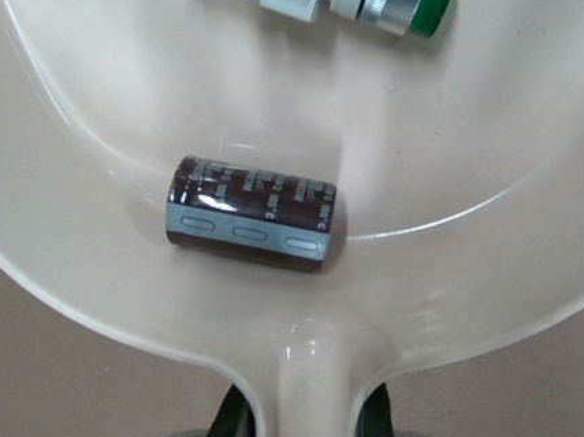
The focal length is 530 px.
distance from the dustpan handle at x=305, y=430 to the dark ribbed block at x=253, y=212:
0.075 m
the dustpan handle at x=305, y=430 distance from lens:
0.133 m
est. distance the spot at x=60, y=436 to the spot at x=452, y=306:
0.187 m
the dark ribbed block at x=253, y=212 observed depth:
0.181 m
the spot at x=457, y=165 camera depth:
0.184 m
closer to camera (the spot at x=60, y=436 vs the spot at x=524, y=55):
the spot at x=524, y=55
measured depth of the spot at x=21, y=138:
0.172 m
